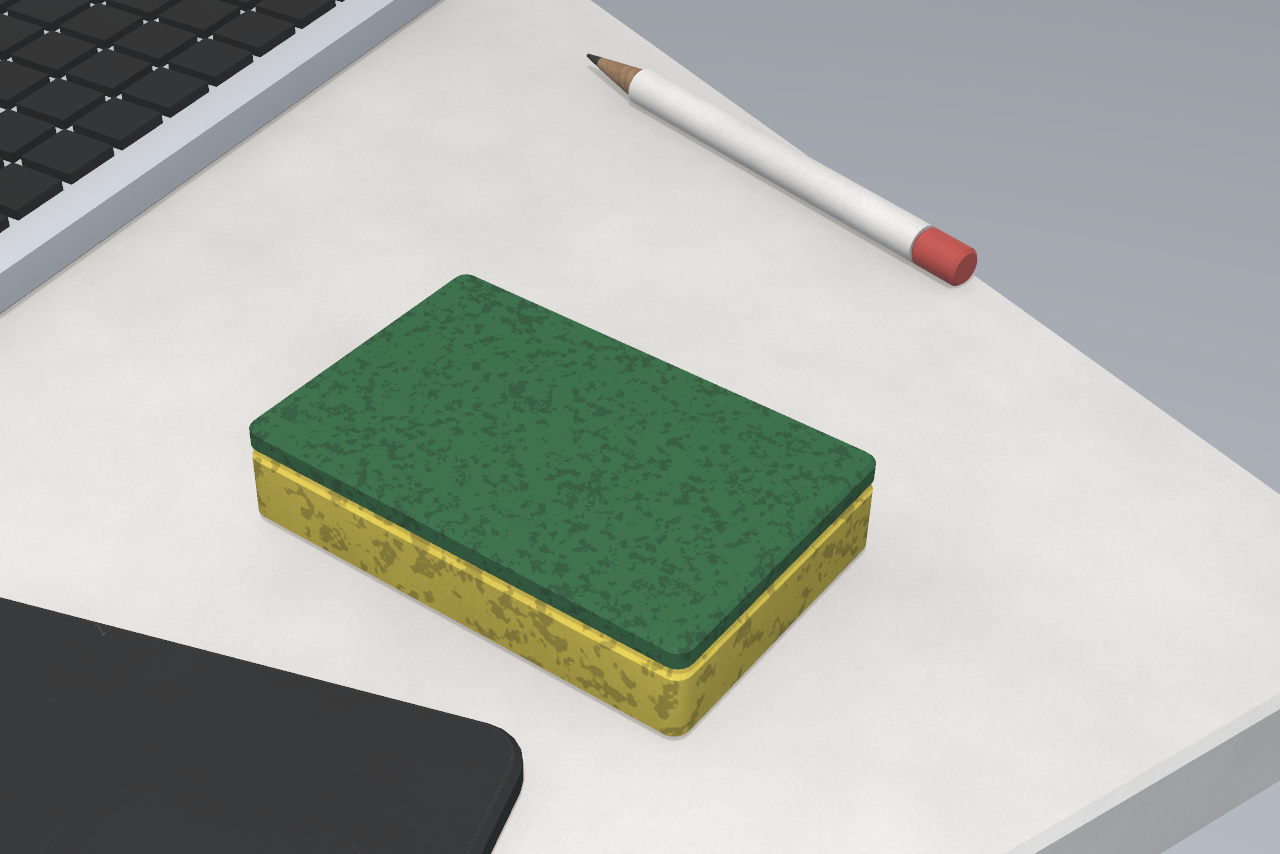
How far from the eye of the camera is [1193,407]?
63.19 inches

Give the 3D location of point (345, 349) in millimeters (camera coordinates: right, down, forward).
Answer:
(-69, -18, 491)

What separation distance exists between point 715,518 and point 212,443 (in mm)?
123

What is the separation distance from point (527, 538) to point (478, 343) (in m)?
0.06

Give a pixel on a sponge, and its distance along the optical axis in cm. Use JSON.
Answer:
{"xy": [567, 497], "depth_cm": 41.3}

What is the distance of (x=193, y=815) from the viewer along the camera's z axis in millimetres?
370

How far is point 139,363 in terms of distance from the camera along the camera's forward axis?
485 millimetres

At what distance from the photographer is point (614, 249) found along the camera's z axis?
0.53m

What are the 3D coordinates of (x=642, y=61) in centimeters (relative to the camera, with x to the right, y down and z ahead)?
(0.1, -10.5, 60.2)

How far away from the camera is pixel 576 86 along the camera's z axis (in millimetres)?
590

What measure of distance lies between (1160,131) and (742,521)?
5.293 feet

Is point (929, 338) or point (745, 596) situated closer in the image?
point (745, 596)

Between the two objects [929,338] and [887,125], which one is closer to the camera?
[929,338]

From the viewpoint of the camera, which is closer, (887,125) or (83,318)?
(83,318)

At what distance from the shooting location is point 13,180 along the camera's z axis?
51.4 centimetres

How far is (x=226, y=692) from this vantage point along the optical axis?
0.39 meters

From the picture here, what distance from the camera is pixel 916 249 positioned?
0.52 meters

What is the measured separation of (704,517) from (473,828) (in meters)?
0.08
